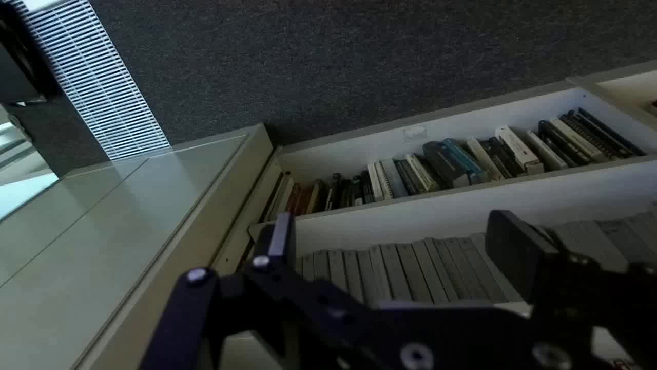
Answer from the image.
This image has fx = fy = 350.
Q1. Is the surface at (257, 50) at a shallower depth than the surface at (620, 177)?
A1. No.

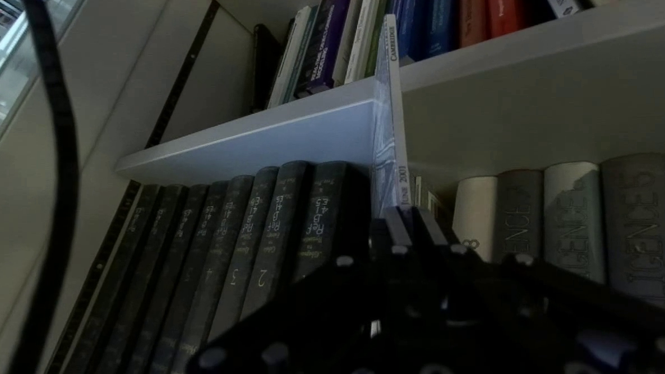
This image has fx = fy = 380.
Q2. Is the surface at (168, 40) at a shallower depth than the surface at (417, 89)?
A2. No.

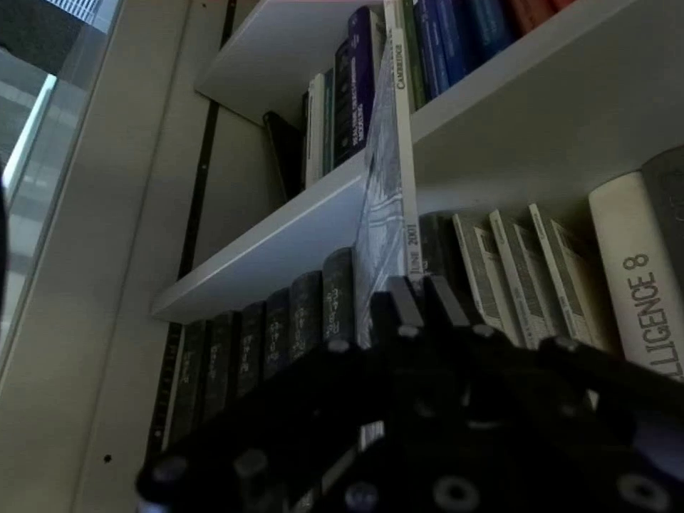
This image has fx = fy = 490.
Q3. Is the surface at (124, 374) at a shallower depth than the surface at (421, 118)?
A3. No.

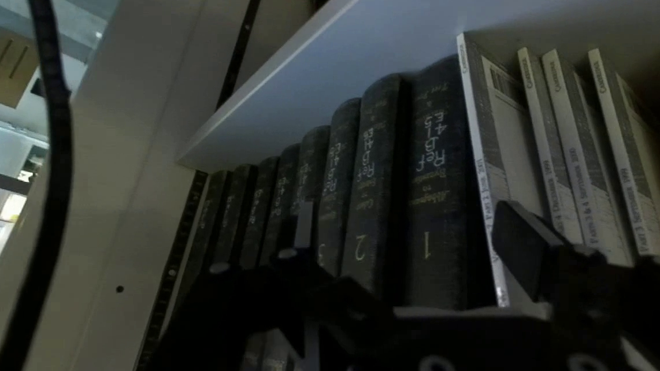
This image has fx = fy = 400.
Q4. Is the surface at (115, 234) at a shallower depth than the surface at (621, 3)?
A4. No.

